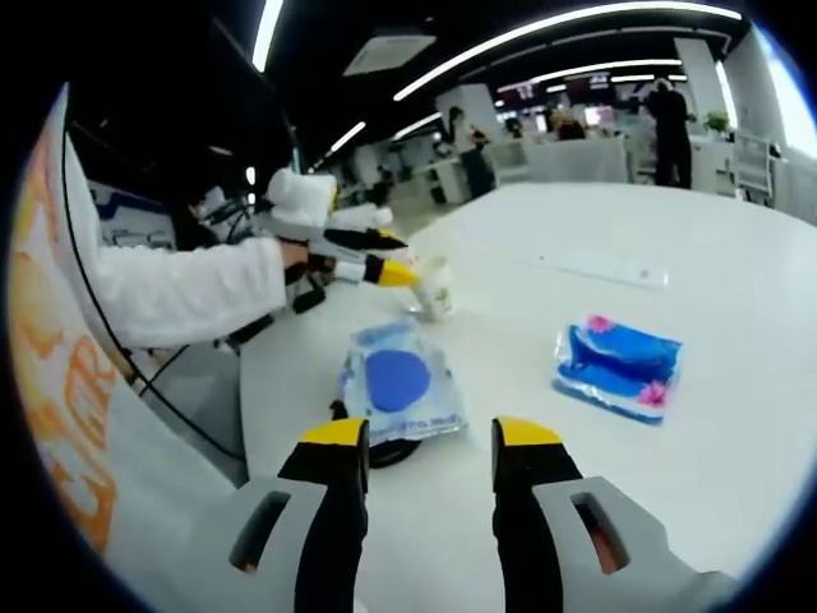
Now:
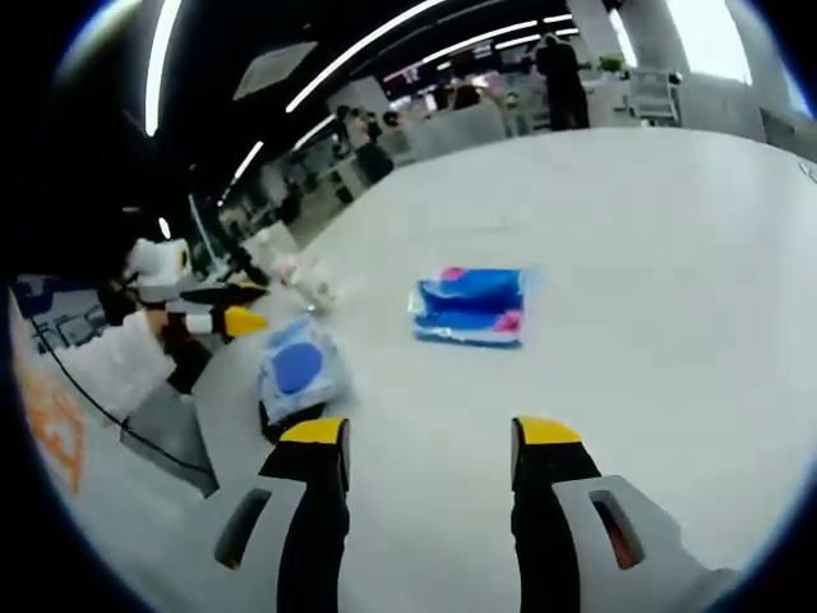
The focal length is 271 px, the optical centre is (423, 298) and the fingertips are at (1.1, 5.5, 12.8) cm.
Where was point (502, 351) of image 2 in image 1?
[644, 426]
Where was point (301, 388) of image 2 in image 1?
[402, 410]
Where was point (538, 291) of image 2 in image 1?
[680, 367]
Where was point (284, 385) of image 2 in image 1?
[377, 397]
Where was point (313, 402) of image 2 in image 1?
[422, 435]
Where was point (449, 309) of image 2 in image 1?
[595, 364]
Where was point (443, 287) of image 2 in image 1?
[592, 339]
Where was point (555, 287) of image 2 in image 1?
[696, 367]
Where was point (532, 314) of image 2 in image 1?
[676, 392]
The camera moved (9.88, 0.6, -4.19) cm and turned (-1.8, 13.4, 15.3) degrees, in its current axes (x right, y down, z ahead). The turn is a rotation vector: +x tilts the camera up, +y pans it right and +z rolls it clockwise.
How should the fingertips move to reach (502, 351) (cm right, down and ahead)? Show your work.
In image 1: (644, 426)
Lens distortion: too large to triangulate
Depth ≈ 24.7 cm
Right of the camera ≈ 7.5 cm
Down from the camera ≈ 5.1 cm
Offset = (right, down, depth) − fingertips = (7.5, 5.1, 24.7) − (1.1, 5.5, 12.8) = (6.4, -0.4, 11.9) cm
Would the fingertips close on that exact spot? no
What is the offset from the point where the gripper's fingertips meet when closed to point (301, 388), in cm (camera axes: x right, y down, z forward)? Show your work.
In image 1: (402, 410)
Lens distortion: too large to triangulate
Depth ≈ 29.3 cm
Right of the camera ≈ -14.8 cm
Down from the camera ≈ 11.1 cm
Offset = (right, down, depth) − fingertips = (-14.8, 11.1, 29.3) − (1.1, 5.5, 12.8) = (-15.9, 5.6, 16.5) cm
Would the fingertips close on that exact spot? no
